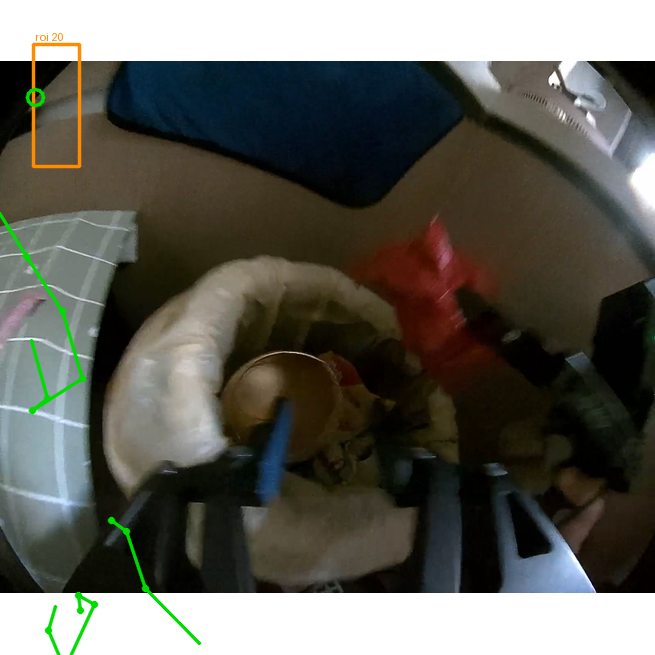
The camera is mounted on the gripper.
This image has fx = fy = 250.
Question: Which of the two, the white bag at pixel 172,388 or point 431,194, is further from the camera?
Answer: Point 431,194.

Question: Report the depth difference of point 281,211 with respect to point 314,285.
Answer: 0.070 metres.

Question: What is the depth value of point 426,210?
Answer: 0.299 metres.

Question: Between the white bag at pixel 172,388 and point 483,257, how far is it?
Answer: 0.323 metres.

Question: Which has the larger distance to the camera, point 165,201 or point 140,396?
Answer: Point 165,201.

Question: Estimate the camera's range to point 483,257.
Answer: 0.249 metres.

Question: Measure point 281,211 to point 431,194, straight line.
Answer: 0.203 metres.

